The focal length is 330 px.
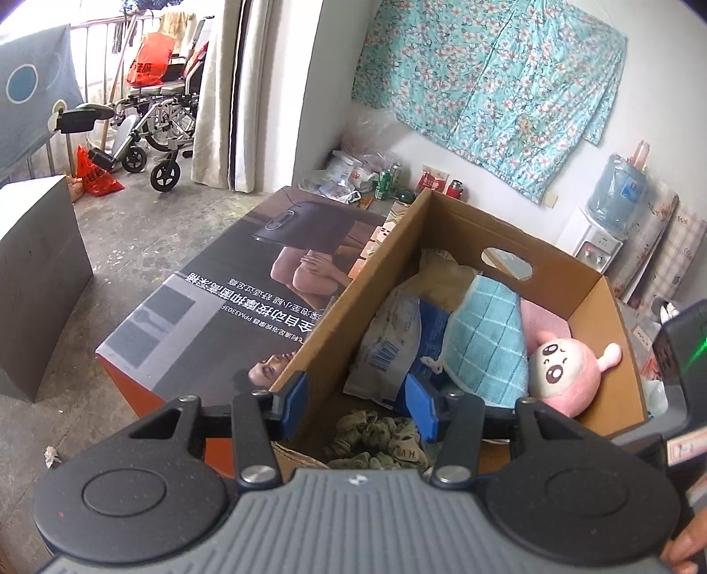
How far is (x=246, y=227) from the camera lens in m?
0.565

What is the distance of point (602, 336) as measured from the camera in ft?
1.065

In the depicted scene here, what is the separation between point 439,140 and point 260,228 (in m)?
1.480

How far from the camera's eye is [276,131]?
1.344m

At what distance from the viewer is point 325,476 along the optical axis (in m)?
0.060

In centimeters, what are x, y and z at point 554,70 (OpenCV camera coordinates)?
(103.0, -120.5, 118.5)

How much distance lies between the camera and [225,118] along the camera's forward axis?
1.243 metres

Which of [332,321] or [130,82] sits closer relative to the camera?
[332,321]

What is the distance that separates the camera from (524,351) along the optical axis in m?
0.300

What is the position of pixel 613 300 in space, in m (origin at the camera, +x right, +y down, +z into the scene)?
(0.329, -0.001, 0.332)

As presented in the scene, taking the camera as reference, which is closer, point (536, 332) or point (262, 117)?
point (536, 332)

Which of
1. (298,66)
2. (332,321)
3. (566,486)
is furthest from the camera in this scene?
(298,66)

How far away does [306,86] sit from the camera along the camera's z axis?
3.909ft

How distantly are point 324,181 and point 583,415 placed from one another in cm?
158.2

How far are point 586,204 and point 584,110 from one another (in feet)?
1.785

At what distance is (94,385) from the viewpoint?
0.664 metres

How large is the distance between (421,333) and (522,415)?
0.774 ft

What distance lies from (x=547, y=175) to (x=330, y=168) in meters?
1.219

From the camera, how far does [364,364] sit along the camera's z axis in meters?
0.292

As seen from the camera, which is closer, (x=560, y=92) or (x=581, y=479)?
(x=581, y=479)

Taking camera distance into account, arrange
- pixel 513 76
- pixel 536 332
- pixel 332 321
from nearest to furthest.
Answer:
1. pixel 332 321
2. pixel 536 332
3. pixel 513 76

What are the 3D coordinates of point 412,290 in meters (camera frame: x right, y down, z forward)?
(0.066, -0.012, 0.395)

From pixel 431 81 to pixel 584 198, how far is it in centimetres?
110.1
